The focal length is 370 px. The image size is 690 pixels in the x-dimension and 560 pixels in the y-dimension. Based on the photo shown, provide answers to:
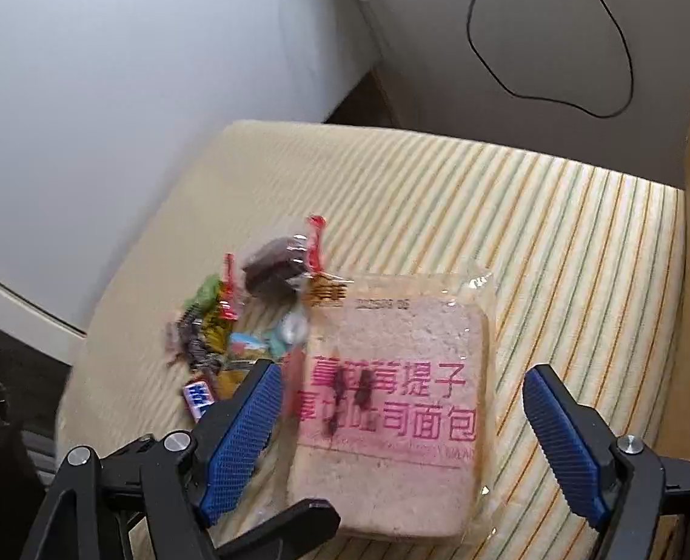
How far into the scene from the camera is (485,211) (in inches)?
8.04

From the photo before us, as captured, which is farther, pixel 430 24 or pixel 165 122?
pixel 430 24

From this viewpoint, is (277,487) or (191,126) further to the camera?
(191,126)

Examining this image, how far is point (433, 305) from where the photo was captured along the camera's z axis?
0.140 m

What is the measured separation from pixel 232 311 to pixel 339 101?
463 mm

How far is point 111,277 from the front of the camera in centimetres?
38.8

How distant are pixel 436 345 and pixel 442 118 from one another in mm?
599

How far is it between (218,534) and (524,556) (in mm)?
170

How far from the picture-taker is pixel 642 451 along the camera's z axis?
0.190ft

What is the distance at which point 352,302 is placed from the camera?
0.510ft

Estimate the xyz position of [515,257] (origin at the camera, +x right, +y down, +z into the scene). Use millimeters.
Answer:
(90, -12, 184)

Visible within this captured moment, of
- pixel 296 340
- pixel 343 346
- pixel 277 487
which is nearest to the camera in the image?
pixel 343 346

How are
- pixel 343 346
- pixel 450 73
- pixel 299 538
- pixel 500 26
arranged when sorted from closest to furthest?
pixel 299 538, pixel 343 346, pixel 500 26, pixel 450 73

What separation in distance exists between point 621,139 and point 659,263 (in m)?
0.416

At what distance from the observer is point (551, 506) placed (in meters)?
0.123

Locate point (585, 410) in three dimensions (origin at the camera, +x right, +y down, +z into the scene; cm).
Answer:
(6.1, 3.5, 7.8)

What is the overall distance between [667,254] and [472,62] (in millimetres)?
452

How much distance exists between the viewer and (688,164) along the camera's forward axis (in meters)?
0.132

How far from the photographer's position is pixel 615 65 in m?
0.331

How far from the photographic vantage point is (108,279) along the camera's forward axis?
1.267 ft

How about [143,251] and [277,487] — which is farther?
[143,251]

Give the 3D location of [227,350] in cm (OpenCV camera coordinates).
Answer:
(-7.9, 4.6, 23.8)

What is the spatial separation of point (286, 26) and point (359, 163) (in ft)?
1.078
